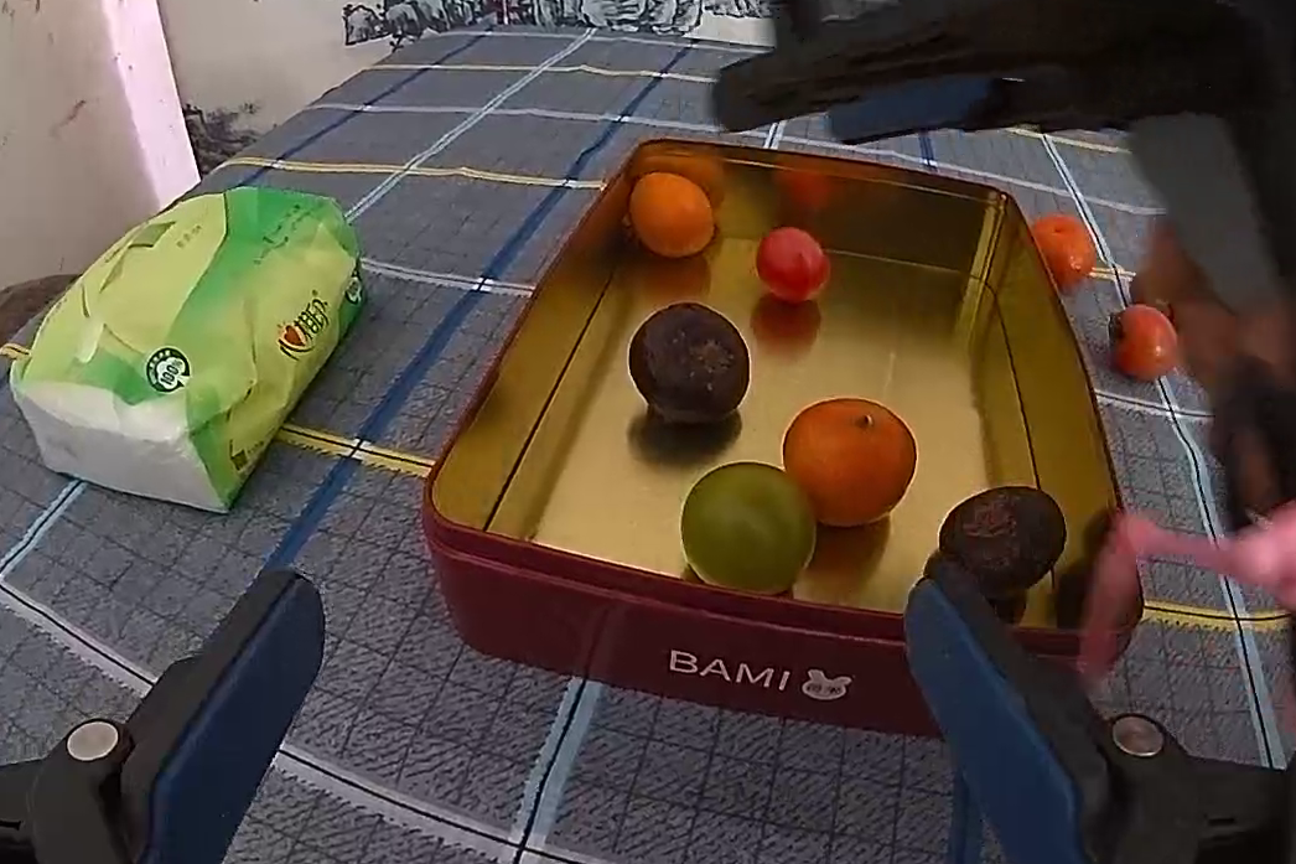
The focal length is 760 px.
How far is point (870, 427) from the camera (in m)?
0.212
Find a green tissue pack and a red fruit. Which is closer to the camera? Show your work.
Green tissue pack: pixel (195, 341), depth ≈ 23.1 cm
Red fruit: pixel (793, 262), depth ≈ 30.1 cm
Comparison: 23.1 < 30.1
Answer: green tissue pack
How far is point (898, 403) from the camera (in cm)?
27.1
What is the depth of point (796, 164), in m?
0.332
